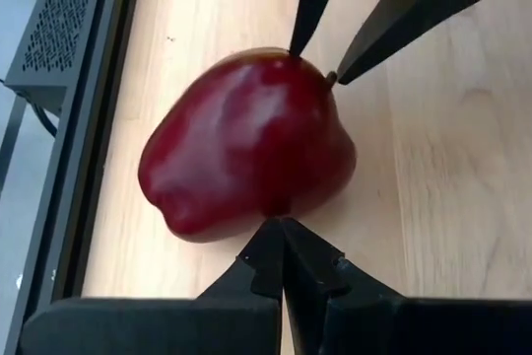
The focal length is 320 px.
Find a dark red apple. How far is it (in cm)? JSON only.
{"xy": [249, 152], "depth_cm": 10.6}
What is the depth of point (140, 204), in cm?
17.3
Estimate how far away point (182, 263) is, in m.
0.159
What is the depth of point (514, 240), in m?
0.133
